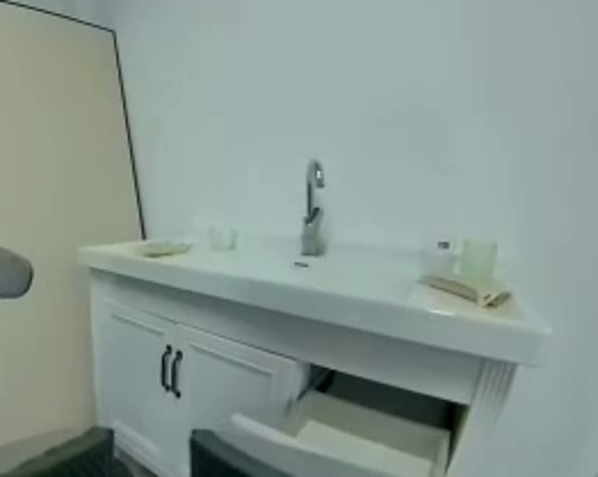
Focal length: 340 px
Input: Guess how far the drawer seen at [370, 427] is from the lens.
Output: 57.2 centimeters.
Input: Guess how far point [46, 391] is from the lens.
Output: 88.3 centimeters.
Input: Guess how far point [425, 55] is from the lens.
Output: 90.2 centimeters.
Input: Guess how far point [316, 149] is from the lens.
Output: 104.1 centimeters.
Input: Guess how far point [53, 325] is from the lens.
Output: 94.3 centimeters.
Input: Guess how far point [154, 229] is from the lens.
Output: 133.4 centimeters.
